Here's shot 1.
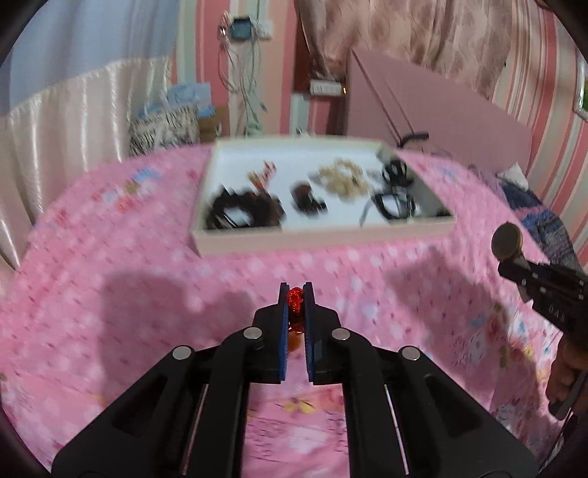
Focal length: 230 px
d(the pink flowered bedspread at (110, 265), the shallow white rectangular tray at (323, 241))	24.2 centimetres
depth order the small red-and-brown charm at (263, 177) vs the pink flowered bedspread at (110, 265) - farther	the small red-and-brown charm
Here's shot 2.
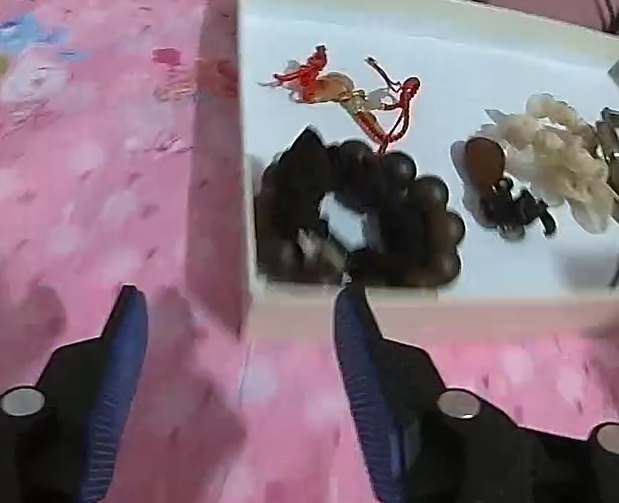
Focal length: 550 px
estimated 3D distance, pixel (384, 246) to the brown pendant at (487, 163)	8.7 centimetres
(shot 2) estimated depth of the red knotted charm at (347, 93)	29.4 centimetres
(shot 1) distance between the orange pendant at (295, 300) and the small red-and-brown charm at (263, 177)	26.1 centimetres
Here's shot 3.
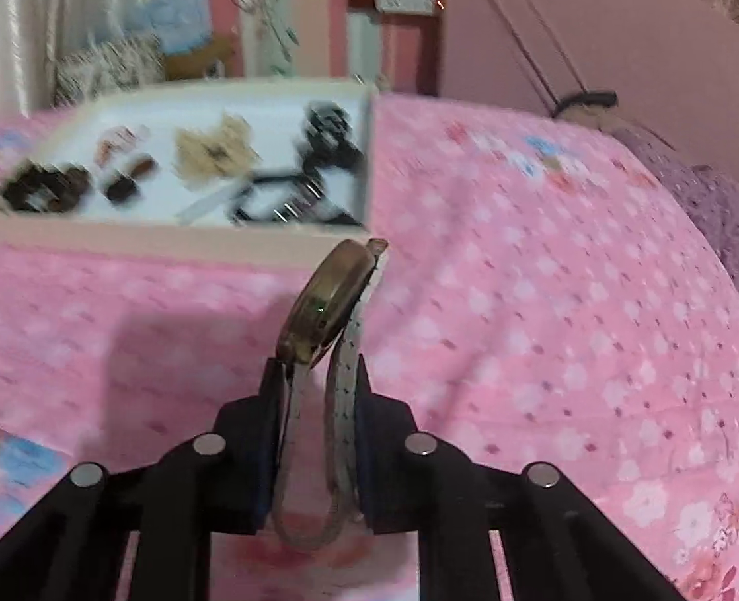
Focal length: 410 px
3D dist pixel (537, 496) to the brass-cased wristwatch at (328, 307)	6.7 centimetres
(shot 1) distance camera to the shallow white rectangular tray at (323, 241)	23.3 centimetres
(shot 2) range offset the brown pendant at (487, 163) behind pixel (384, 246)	4.9 centimetres
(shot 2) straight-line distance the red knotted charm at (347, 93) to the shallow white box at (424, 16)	10.8 centimetres
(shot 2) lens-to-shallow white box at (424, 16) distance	34.7 centimetres
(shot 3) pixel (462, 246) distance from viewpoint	25.0 centimetres
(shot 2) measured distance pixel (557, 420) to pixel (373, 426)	14.1 centimetres
